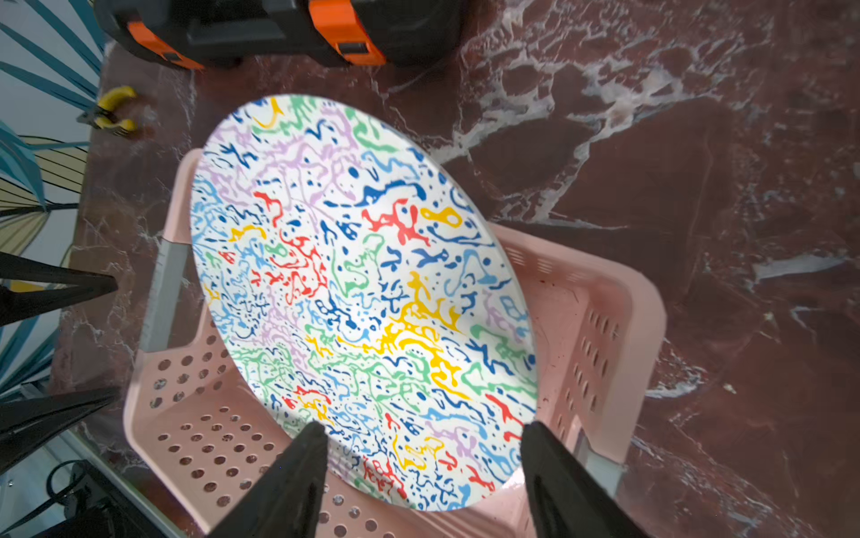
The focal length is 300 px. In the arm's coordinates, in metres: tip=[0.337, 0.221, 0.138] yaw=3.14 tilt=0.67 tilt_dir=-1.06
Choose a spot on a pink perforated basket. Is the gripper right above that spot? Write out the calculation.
Pink perforated basket: at (201, 430)
Where the gripper would land: (467, 387)
Gap right in the picture ≈ -0.221 m
Gap up in the picture ≈ -0.059 m
Picture right, in the arm's axes = (cos(yaw), sin(yaw)) = (cos(3.14), sin(3.14)) = (-1.000, 0.002)
Picture up, in the arm's axes = (-sin(yaw), cos(yaw)) = (-0.002, -1.000)
Move = gap right * picture right + gap up * picture up = -0.221 * (-1.000, 0.002) + (-0.059) * (-0.002, -1.000) = (0.221, 0.059) m
Goal = tip + move = (0.337, 0.221) + (0.221, 0.059) = (0.558, 0.280) m
Distance to move = sqrt(0.221^2 + 0.059^2) = 0.229 m
Lined up (within 0.02 m)? 0.229 >= 0.02, so no
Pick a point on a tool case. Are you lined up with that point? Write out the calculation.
Tool case: at (183, 34)
Where the gripper would land: (467, 387)
Gap right in the picture ≈ -0.254 m
Gap up in the picture ≈ 0.257 m
Picture right, in the arm's axes = (cos(yaw), sin(yaw)) = (cos(3.14), sin(3.14)) = (-1.000, 0.002)
Picture up, in the arm's axes = (-sin(yaw), cos(yaw)) = (-0.002, -1.000)
Move = gap right * picture right + gap up * picture up = -0.254 * (-1.000, 0.002) + 0.257 * (-0.002, -1.000) = (0.253, -0.258) m
Goal = tip + move = (0.337, 0.221) + (0.253, -0.258) = (0.590, -0.037) m
Distance to move = sqrt(0.253^2 + (-0.258)^2) = 0.361 m
Lined up (within 0.02 m)? 0.361 >= 0.02, so no
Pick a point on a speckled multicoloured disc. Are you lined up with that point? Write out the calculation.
Speckled multicoloured disc: at (365, 301)
Where the gripper would land: (467, 387)
Gap right in the picture ≈ -0.054 m
Gap up in the picture ≈ 0.039 m
Picture right, in the arm's axes = (cos(yaw), sin(yaw)) = (cos(3.14), sin(3.14)) = (-1.000, 0.002)
Picture up, in the arm's axes = (-sin(yaw), cos(yaw)) = (-0.002, -1.000)
Move = gap right * picture right + gap up * picture up = -0.054 * (-1.000, 0.002) + 0.039 * (-0.002, -1.000) = (0.054, -0.039) m
Goal = tip + move = (0.337, 0.221) + (0.054, -0.039) = (0.391, 0.182) m
Distance to move = sqrt(0.054^2 + (-0.039)^2) = 0.067 m
Lined up (within 0.02 m)? 0.067 >= 0.02, so no
